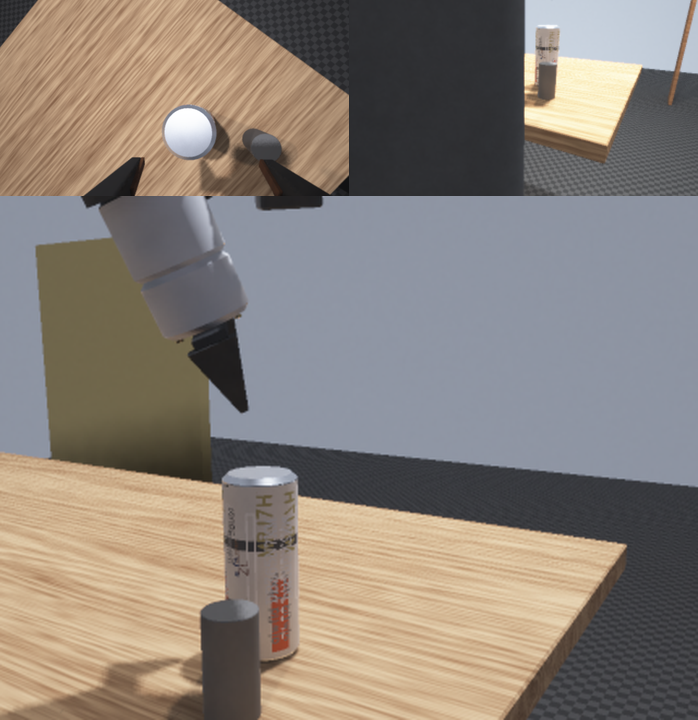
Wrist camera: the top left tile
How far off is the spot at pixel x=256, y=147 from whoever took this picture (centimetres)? roughly 21.8 centimetres
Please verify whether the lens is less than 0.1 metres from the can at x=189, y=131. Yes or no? no
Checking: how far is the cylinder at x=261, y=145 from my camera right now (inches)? roughly 8.5 inches
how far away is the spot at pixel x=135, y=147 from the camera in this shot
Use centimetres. roughly 32.2 centimetres
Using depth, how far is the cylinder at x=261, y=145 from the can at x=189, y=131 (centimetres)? roughly 10.6 centimetres
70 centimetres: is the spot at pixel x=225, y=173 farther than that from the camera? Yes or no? no
